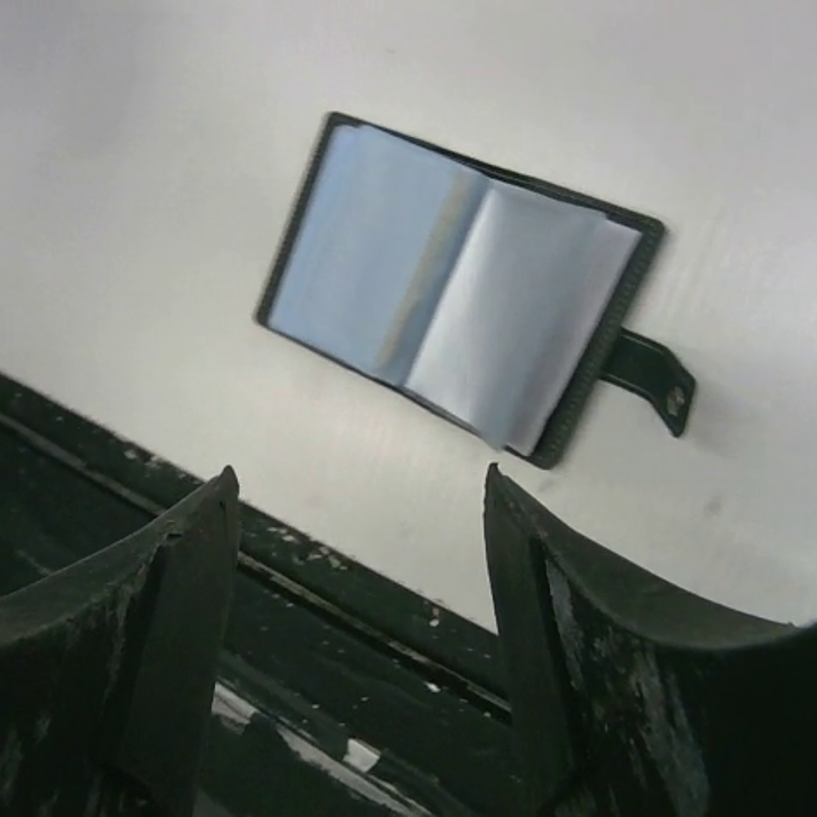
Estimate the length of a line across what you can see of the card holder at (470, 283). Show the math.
Physical span ≈ 10.3 cm
Edges: (452, 420), (537, 180)
Span in the image = √((537 − 452)² + (420 − 180)²) = 255 px
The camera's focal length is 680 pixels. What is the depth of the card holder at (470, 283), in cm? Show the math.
Distance = focal length × physical span / span in the image = 680 × 10.3 / 255 = 27.5 cm
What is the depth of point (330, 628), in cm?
32.8
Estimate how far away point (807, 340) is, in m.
0.24
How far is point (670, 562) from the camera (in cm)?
25.9
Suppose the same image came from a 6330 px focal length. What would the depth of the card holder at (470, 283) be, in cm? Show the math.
Distance = focal length × physical span / span in the image = 6330 × 10.3 / 255 = 255.7 cm
